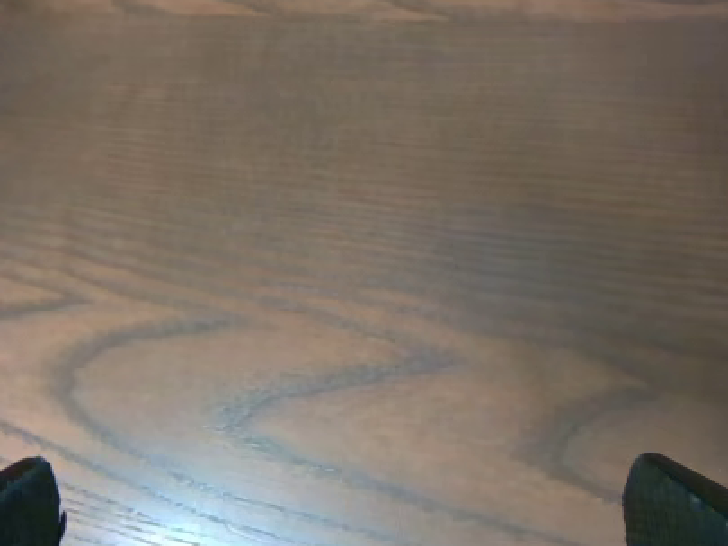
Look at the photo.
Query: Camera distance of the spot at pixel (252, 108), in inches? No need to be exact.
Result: 12 inches.
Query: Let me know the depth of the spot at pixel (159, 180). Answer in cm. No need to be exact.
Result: 31 centimeters.
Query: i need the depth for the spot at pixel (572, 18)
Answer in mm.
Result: 302 millimeters.
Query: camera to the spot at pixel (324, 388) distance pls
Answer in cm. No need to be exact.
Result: 27 centimeters.
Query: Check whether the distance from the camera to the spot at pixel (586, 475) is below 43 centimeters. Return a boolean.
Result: True
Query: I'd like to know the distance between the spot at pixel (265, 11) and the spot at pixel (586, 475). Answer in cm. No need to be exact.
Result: 29 centimeters.
